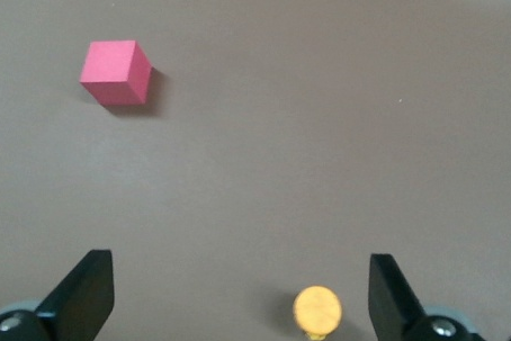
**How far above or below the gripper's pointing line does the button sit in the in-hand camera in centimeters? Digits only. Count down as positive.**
11.9

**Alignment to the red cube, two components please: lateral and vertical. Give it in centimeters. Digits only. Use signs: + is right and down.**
(-16.9, -7.7)

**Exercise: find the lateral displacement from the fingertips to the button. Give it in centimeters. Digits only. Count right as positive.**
4.9

